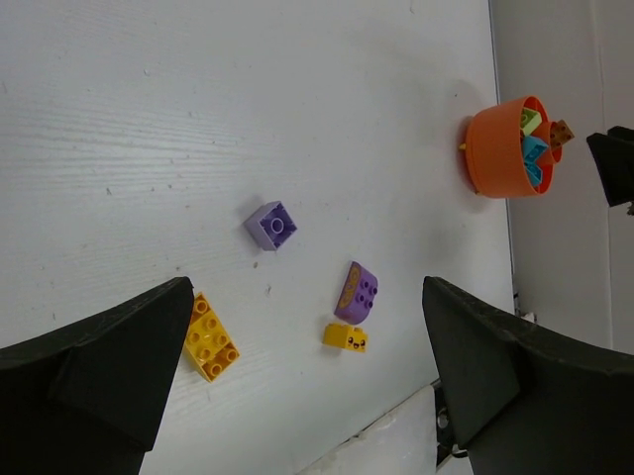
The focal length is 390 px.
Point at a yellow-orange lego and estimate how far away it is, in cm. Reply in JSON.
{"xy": [347, 336], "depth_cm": 38.0}
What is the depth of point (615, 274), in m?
0.69
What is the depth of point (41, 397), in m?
0.07
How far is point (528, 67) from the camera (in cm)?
74.8
